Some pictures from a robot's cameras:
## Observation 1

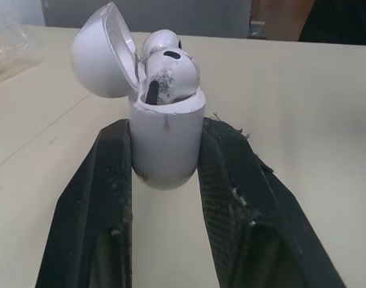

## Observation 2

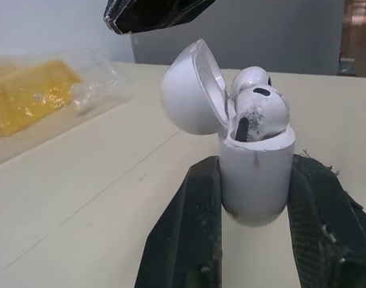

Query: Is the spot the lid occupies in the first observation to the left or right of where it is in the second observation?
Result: left
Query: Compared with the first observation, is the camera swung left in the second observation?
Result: yes
